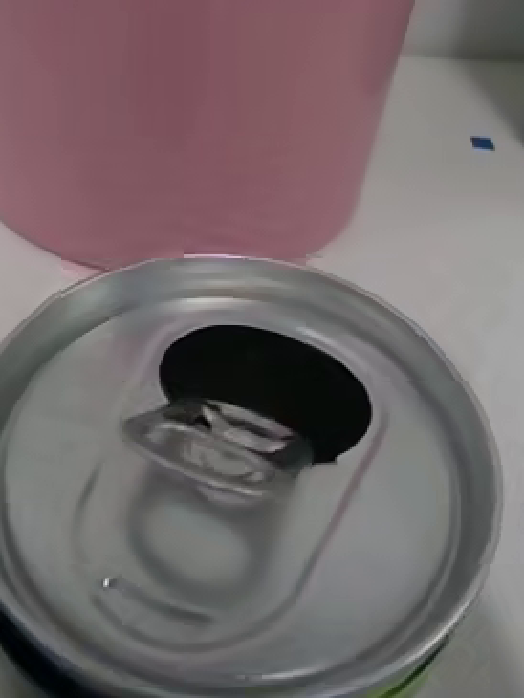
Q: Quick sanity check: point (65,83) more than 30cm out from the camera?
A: no
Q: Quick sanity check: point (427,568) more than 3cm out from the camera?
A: yes
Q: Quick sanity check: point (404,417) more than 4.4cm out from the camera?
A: yes
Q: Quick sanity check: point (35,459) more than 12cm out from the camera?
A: no
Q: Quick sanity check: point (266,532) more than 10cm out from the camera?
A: no
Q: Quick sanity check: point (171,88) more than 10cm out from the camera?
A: yes
